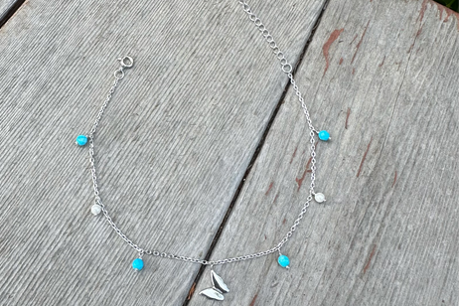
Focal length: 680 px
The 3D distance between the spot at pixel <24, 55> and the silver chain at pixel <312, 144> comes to 13.6 cm.
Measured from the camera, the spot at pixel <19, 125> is 30.0 cm away.
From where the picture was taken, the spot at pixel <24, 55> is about 31.2 cm away.
